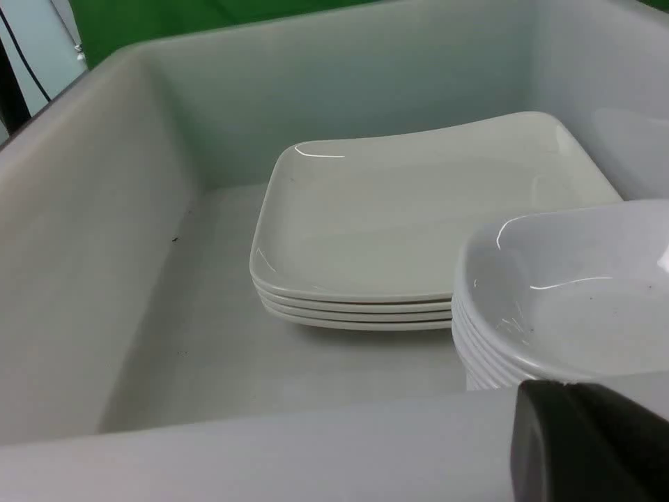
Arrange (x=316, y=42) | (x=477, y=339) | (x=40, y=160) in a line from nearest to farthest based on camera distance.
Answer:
(x=477, y=339) < (x=40, y=160) < (x=316, y=42)

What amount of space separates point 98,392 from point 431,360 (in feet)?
0.636

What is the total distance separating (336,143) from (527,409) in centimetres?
43.6

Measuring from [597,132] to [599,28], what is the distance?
7.1cm

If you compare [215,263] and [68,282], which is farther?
[215,263]

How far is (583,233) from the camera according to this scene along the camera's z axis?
0.283 meters

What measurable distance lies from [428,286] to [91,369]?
0.201m

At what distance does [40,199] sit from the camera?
1.135 feet

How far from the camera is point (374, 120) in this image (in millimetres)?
586

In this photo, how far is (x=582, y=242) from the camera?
0.282 m

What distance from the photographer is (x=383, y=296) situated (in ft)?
1.132

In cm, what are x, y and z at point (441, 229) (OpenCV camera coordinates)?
(7.3, -1.4, 42.9)

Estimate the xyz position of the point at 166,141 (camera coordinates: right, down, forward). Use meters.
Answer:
(-0.149, -0.097, 0.559)

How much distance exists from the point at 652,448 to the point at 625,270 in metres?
0.197

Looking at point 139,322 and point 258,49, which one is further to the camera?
point 258,49

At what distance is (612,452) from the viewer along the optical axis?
0.092 meters

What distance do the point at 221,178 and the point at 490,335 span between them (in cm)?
43.2

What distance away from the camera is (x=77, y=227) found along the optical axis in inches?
14.98

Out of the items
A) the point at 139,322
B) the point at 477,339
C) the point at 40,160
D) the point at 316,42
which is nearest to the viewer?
the point at 477,339

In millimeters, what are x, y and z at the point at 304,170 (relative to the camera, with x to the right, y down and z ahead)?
(-24, -65, 504)

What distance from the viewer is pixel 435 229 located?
0.430 metres

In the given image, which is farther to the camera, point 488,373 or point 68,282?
point 68,282

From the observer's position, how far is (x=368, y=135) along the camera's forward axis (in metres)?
0.593
